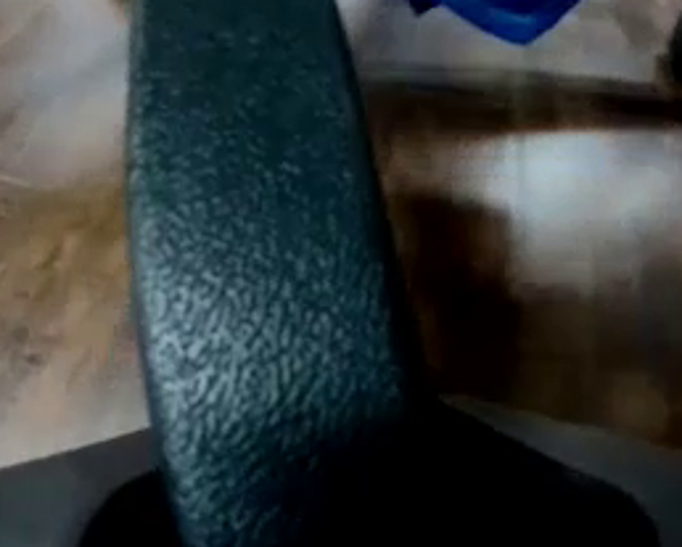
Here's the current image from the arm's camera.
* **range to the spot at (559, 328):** 15 centimeters
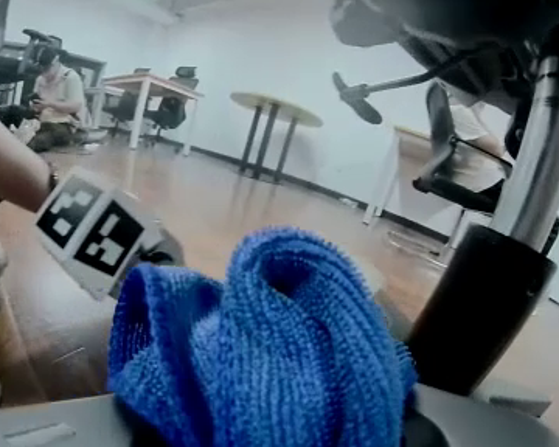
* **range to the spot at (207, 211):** 90 centimeters
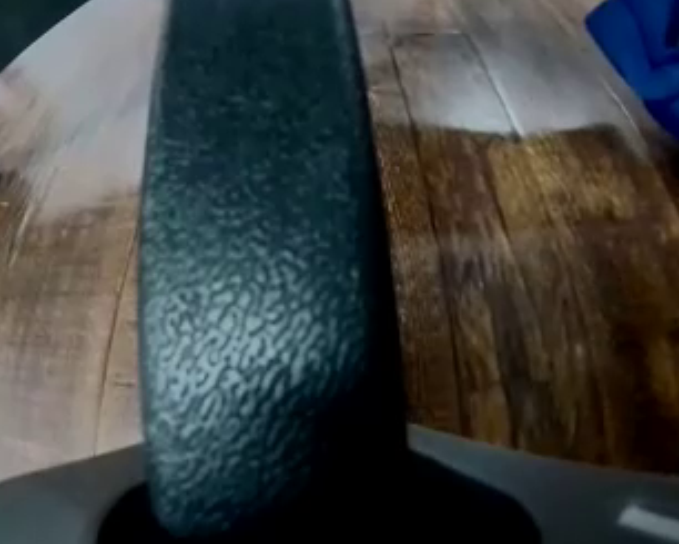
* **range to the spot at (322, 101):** 9 centimeters
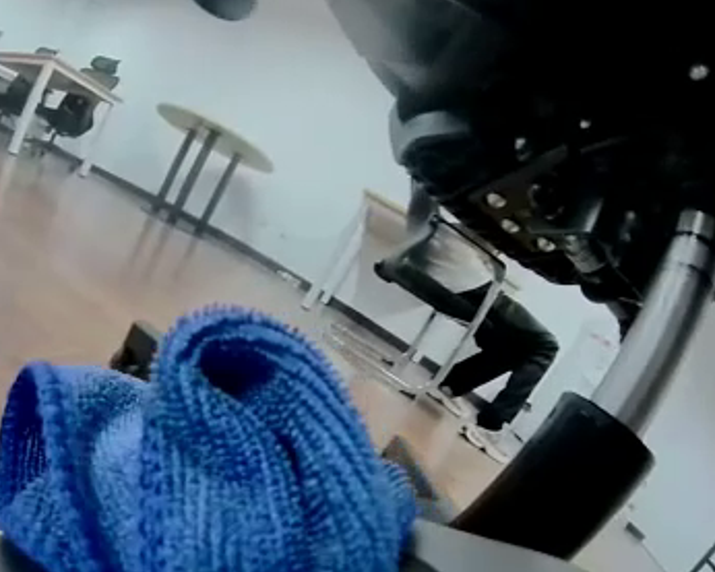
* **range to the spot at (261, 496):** 5 centimeters
